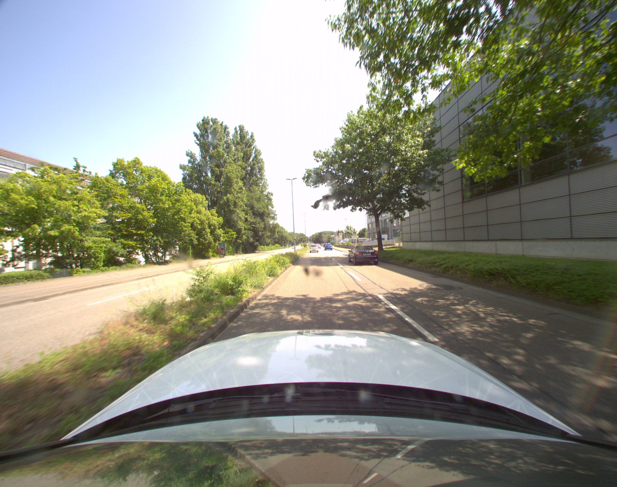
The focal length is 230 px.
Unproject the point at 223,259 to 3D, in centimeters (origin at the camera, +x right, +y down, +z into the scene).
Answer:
(-1263, 241, 3250)

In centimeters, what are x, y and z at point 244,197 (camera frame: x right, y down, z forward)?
(-1382, -893, 4646)

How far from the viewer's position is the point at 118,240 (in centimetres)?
1903

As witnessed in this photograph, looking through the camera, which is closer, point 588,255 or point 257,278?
point 257,278

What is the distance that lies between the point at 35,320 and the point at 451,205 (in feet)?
85.8

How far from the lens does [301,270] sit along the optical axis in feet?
44.3

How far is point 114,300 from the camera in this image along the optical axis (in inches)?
306

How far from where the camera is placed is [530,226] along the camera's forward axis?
14.0 m

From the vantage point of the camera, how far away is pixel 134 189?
24.0 meters

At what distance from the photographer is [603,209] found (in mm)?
10483

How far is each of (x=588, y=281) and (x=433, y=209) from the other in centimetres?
2202

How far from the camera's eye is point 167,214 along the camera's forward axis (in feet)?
85.7

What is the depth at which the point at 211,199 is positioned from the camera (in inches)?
1906

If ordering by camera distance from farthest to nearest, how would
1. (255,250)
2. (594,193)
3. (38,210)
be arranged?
(255,250) > (38,210) > (594,193)

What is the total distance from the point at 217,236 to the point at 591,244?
3504 centimetres

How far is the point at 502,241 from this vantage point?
53.1 feet

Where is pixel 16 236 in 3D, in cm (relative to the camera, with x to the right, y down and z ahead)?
(-1710, -33, 1333)

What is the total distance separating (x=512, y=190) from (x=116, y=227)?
30.4 metres

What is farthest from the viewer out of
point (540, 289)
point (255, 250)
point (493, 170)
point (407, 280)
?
point (255, 250)

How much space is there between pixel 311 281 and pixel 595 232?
44.4ft

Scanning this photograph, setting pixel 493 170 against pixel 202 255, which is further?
pixel 202 255

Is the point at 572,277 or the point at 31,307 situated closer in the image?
the point at 572,277

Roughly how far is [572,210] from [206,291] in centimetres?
1714
